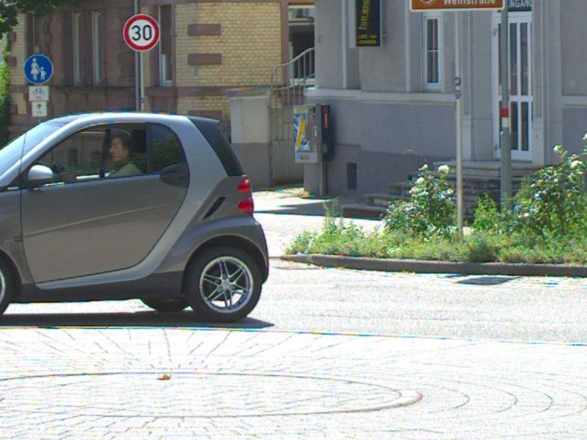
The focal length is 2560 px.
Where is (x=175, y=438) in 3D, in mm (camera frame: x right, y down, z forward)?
(-516, 948, 11241)

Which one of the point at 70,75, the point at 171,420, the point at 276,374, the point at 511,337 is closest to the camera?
the point at 171,420

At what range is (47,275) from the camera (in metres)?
18.5

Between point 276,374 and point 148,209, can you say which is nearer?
point 276,374

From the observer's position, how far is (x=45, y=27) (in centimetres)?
6110

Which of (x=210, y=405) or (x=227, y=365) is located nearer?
(x=210, y=405)

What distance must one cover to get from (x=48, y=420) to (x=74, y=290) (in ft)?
21.6

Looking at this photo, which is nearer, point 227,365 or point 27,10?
point 227,365

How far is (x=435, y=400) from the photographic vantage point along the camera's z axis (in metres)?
13.0

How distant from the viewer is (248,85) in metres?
52.0

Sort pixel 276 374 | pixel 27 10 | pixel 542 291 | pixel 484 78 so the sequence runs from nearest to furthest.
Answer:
pixel 276 374 < pixel 542 291 < pixel 484 78 < pixel 27 10

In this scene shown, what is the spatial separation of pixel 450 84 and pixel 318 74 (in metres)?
12.4

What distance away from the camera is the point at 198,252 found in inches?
738

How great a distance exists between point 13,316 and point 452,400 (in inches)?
233

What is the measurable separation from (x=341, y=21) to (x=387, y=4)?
5.02 metres

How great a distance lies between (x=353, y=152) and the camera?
1784 inches

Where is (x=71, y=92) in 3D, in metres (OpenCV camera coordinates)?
(-4.45, -2.55, 51.25)

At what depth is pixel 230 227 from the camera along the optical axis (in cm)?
1890

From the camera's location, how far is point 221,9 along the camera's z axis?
5170cm

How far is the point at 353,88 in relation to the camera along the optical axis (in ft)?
150

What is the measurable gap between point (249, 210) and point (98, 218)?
1.15 m

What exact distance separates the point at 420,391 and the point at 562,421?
1327mm

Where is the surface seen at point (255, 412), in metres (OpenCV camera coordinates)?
(-0.18, 0.92, 12.30)
